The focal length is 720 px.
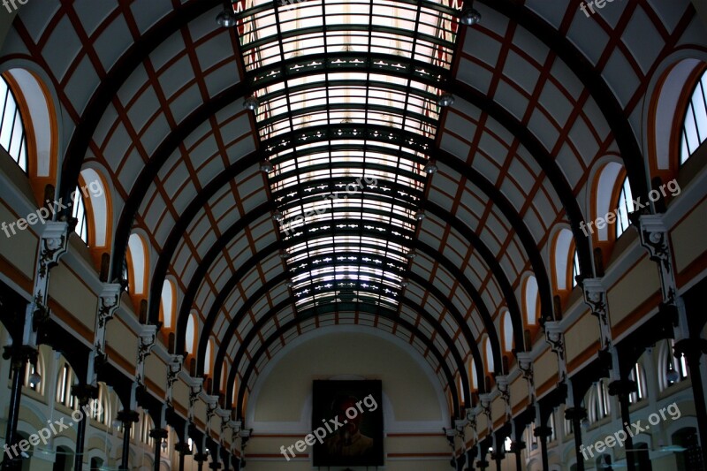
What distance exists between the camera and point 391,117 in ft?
121

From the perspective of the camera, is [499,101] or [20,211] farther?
[499,101]

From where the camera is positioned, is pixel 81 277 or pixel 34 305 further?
pixel 81 277

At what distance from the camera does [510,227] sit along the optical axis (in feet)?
120

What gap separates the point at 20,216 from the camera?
19.3m

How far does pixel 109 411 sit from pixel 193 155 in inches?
666

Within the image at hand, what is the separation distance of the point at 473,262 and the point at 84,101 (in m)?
26.7

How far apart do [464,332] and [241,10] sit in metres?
29.7

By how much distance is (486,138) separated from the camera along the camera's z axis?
3234 centimetres

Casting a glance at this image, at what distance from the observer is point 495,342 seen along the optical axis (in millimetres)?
42562

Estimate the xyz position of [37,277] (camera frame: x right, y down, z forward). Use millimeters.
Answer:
(-8895, 1194, 20141)

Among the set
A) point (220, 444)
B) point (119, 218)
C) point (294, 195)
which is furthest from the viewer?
point (220, 444)

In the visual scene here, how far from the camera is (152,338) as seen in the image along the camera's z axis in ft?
102

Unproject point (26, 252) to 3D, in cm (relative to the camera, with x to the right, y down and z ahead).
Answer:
(-895, 46, 1961)

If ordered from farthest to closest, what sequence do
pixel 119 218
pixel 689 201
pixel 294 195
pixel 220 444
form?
pixel 220 444
pixel 294 195
pixel 119 218
pixel 689 201

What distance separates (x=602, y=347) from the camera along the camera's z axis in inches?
1012

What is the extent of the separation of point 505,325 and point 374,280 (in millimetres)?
17321

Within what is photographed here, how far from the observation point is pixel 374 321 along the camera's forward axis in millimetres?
67188

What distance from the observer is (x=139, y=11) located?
22.8 m

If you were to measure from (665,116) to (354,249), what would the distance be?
3494cm

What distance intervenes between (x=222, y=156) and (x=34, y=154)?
517 inches

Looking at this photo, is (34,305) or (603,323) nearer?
(34,305)

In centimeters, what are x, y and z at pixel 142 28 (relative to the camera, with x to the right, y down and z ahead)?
(-693, -680, 2352)
